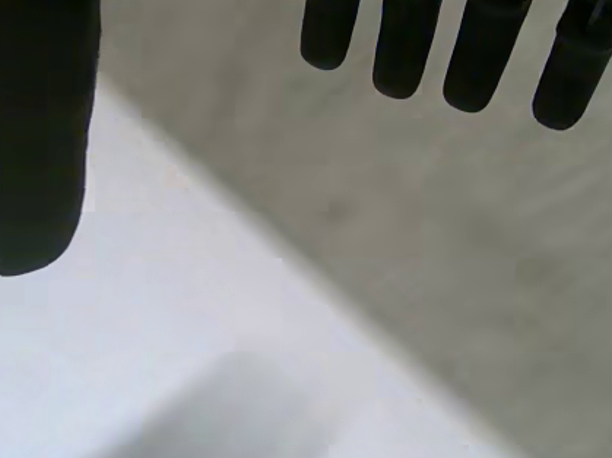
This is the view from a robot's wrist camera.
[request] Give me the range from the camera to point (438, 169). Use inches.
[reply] 21.9 in
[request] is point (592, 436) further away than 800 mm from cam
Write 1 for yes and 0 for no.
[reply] 0
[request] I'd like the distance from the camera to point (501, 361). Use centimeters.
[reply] 56.2 cm
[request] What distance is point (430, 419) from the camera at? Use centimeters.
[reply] 53.4 cm
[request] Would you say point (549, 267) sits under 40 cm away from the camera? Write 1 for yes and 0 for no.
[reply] 0
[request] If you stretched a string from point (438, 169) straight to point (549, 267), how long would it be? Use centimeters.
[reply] 13.9 cm
